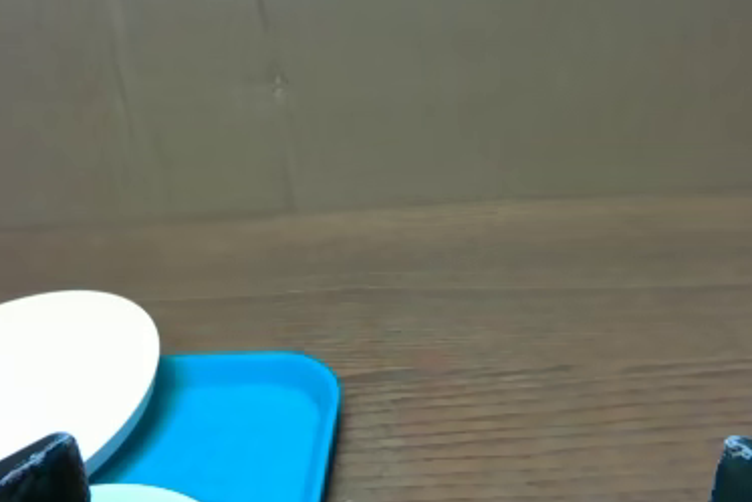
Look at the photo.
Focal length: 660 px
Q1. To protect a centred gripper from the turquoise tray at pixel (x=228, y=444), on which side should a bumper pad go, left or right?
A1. Left.

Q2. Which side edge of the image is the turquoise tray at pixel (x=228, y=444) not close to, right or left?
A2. Right.

